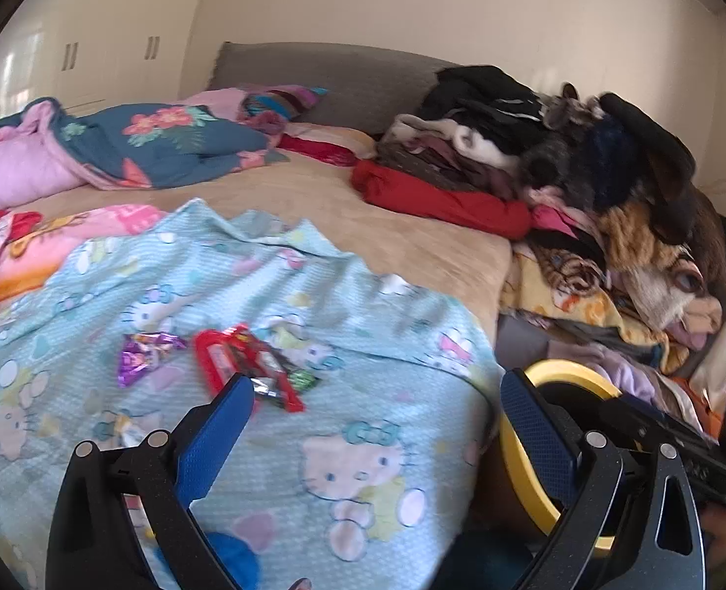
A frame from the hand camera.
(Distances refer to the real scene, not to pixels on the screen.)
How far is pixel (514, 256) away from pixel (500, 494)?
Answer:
0.777 m
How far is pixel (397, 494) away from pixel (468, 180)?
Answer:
0.886 m
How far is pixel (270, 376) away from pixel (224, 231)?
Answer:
0.301 m
